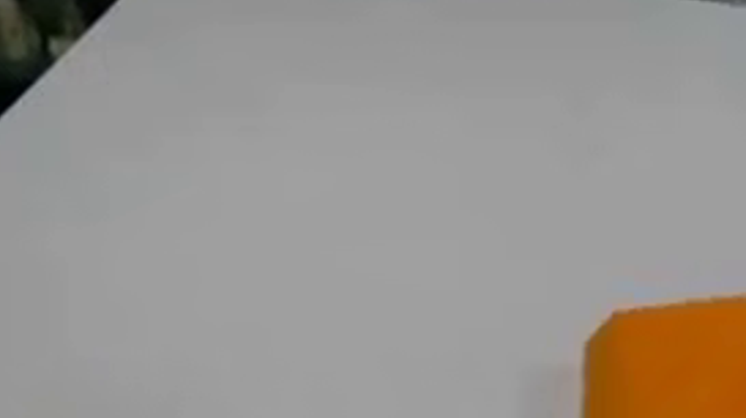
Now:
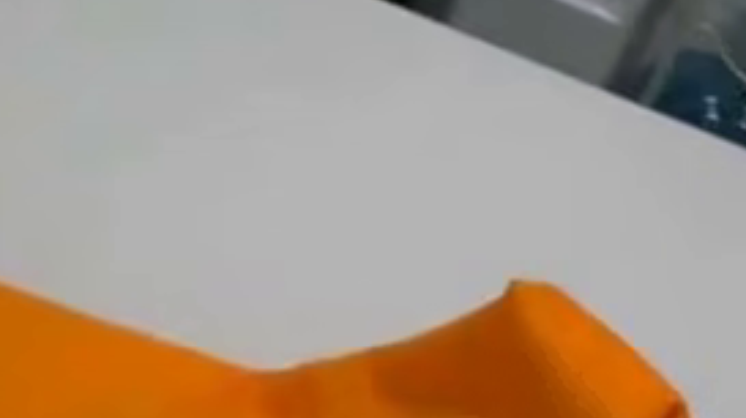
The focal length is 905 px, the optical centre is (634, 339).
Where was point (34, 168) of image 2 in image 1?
out of view
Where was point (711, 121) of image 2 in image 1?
out of view
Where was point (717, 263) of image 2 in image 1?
out of view
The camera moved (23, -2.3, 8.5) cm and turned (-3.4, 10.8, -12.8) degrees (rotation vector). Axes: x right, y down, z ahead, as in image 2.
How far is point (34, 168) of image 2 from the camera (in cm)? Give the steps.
Match in image 1: out of view, so can't triangulate
Estimated depth ≈ 33.7 cm
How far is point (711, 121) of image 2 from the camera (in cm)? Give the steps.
Match in image 1: out of view, so can't triangulate
Estimated depth ≈ 177.2 cm
